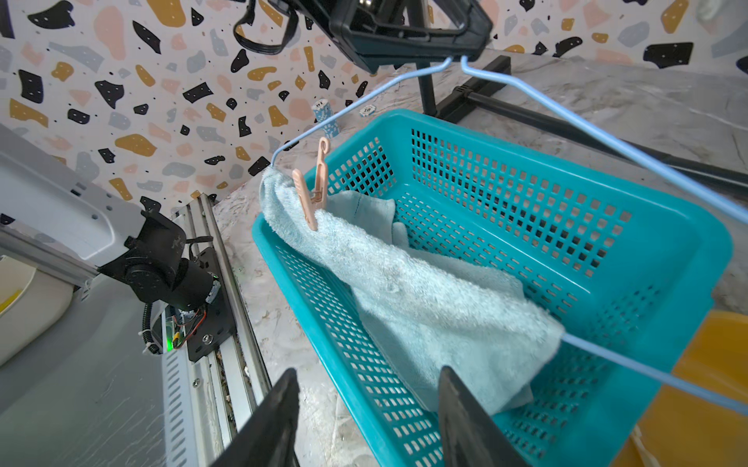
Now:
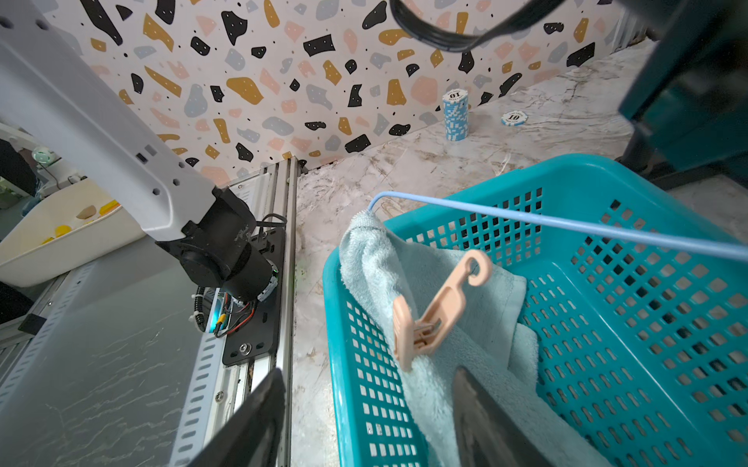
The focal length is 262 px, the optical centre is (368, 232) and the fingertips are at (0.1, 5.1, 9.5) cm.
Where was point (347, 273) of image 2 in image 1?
[270, 212]
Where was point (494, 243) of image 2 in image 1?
[365, 182]
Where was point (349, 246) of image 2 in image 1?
[265, 191]
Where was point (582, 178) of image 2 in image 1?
[395, 124]
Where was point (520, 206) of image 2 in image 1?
[369, 153]
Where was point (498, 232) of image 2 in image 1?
[364, 174]
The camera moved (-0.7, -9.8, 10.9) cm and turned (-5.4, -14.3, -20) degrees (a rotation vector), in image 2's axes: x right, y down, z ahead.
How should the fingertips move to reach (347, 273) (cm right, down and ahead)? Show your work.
In image 1: (270, 212)
Lens distortion: small
With the camera's turn undone = (270, 212) rotated by (5.4, 14.3, 20) degrees = (354, 169)
Disparity in y = 169 − 273 = -104 px
Pixels from centre = 169 − 232 = -63 px
Depth = (focal length × move down − pixels from centre × move ahead) / disparity = (262 × (-9.8) − (-63) × 10.9) / (-104) = (-2567.6 − (-686.7)) / (-104) = -1880.9 / (-104) = 18.1 cm
Right of the camera = (x − centre x) × depth / focal length = (347 − 368) × 18.1 / 262 = -1.5 cm
Down from the camera = (y − centre y) × depth / focal length = (273 − 232) × 18.1 / 262 = 2.8 cm
Offset = (right, down, depth) − fingertips = (-1.5, 2.8, 18.1) − (0.1, 5.1, 9.5) = (-1.6, -2.3, 8.6) cm
Between the fingers? no
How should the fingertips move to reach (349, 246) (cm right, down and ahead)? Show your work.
In image 1: (265, 191)
Lens distortion: small
With the camera's turn undone = (265, 191) rotated by (5.4, 14.3, 20) degrees = (356, 148)
Disparity in y = 148 − 246 = -98 px
Pixels from centre = 148 − 232 = -84 px
Depth = (focal length × move down − pixels from centre × move ahead) / disparity = (262 × (-9.8) − (-84) × 10.9) / (-98) = (-2567.6 − (-915.6)) / (-98) = -1652 / (-98) = 16.9 cm
Right of the camera = (x − centre x) × depth / focal length = (349 − 368) × 16.9 / 262 = -1.2 cm
Down from the camera = (y − centre y) × depth / focal length = (246 − 232) × 16.9 / 262 = 0.9 cm
Offset = (right, down, depth) − fingertips = (-1.2, 0.9, 16.9) − (0.1, 5.1, 9.5) = (-1.3, -4.2, 7.4) cm
Between the fingers? no
